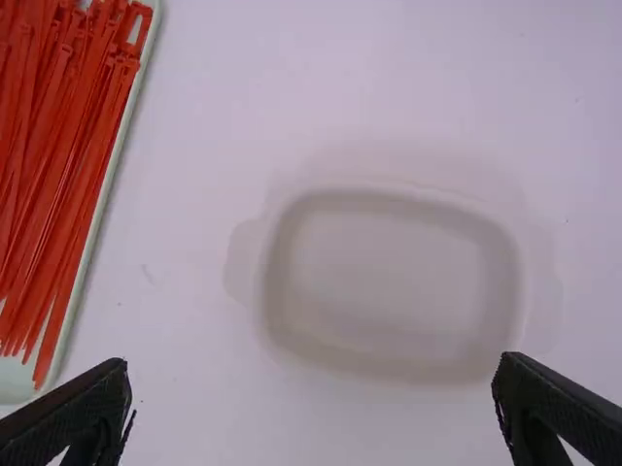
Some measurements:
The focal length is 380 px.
Prompt: In three-dimensional space, how far apart are point (252, 56) and point (524, 73)?
Response: 238mm

Prompt: In three-dimensional space, how far apart are the shallow white dish at pixel (389, 282) and point (276, 287)?
Response: 91mm

Prompt: In three-dimensional space, how far apart are point (293, 202) and point (310, 84)?
Response: 118mm

Prompt: In three-dimensional space, how far apart are point (294, 405) and point (501, 169)?
Response: 260mm

Prompt: camera to the shallow white dish at pixel (389, 282) distance pls
Response: 309mm

Prompt: In terms of distance from the camera, does point (293, 202) exceed point (524, 73)? Return a boolean.
Response: False

